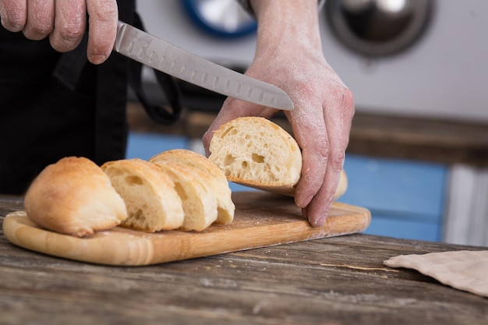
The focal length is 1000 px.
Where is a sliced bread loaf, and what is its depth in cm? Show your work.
Position in the image: (74, 199)
Edges: (27, 191), (125, 207)
Size in pixels = √((125 − 27)² + (207 − 191)²) = 99 px
Physical size ≈ 8.7 cm
Depth = focal length × physical size ÷ size in pixels = 1000 × 8.7 ÷ 99 = 87.9 cm
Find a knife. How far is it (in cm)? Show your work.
Position in the image: (196, 69)
Edges: (117, 37), (291, 107)
Size in pixels = √((291 − 117)² + (107 − 37)²) = 188 px
Physical size ≈ 19.1 cm
Depth = focal length × physical size ÷ size in pixels = 1000 × 19.1 ÷ 188 = 101.6 cm
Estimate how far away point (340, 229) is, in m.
1.101
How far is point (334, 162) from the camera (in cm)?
108.7
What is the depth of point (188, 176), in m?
0.936
